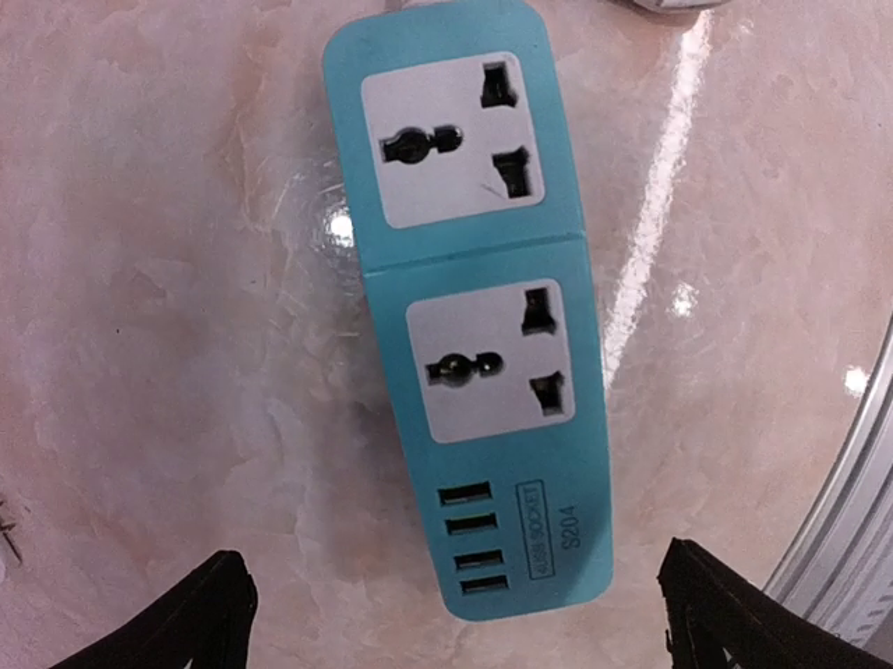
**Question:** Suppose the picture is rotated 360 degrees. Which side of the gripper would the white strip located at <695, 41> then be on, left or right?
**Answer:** Right.

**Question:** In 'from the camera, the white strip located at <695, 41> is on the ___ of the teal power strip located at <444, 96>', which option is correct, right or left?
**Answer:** Right.

